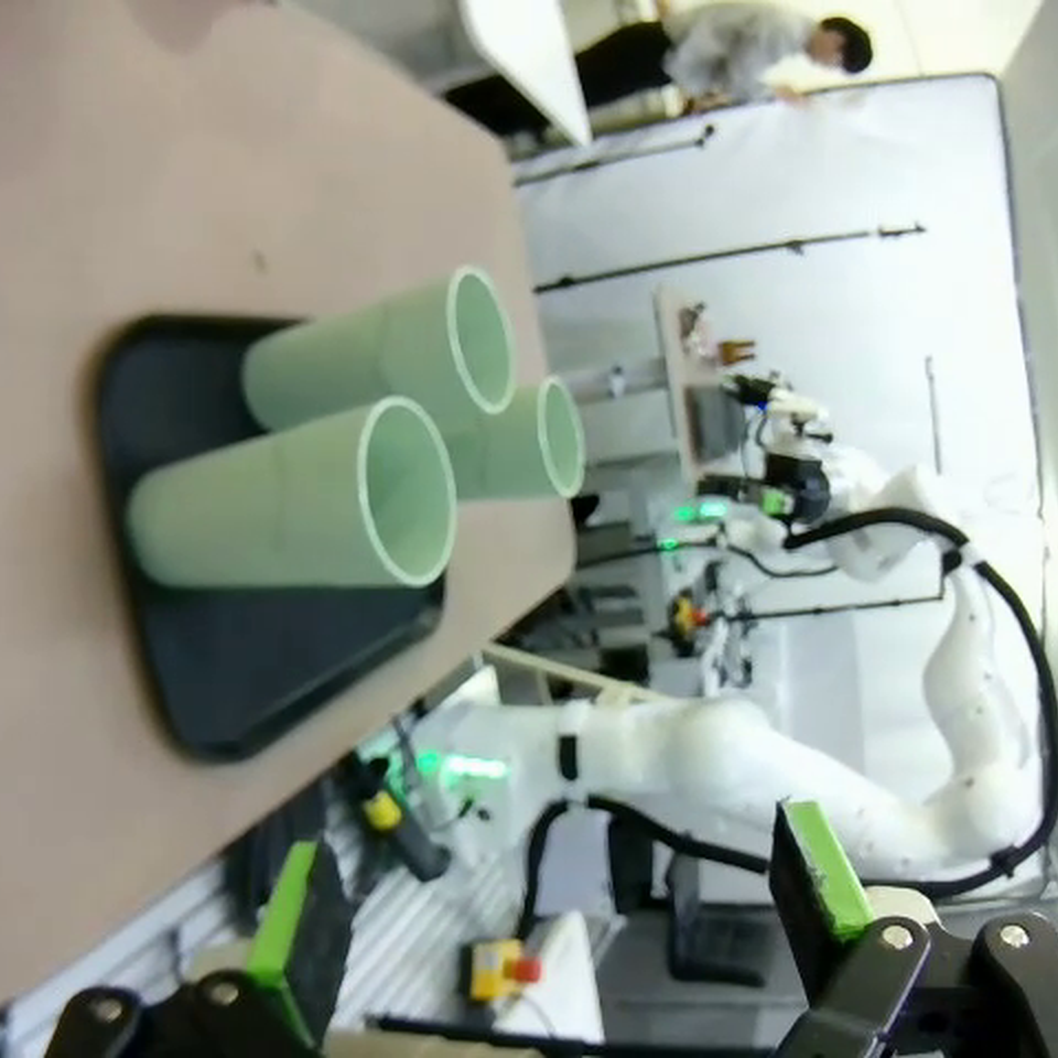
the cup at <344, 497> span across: 7.2 cm
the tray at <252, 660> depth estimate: 48.6 cm
